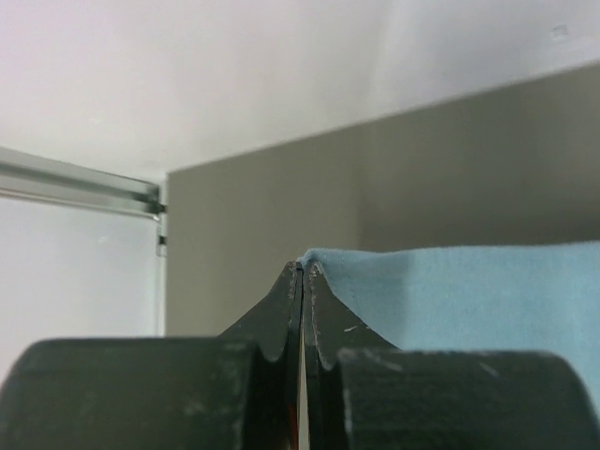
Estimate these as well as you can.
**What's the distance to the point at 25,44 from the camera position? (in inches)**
~6.5 inches.

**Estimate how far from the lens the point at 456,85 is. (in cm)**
~21.1 centimetres.

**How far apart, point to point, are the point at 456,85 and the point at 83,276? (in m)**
~0.322 metres.

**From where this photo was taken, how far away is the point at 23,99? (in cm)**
~21.0 centimetres.

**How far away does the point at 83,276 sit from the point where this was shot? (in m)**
~0.336 metres.

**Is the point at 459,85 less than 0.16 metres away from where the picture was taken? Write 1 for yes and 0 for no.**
0

